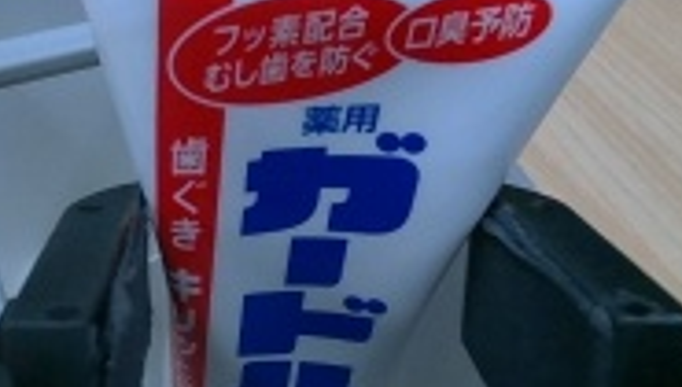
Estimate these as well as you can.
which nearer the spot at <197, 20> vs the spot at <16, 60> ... spot at <197, 20>
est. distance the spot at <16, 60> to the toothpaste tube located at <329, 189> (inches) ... 2
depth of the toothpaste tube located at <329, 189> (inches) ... 3
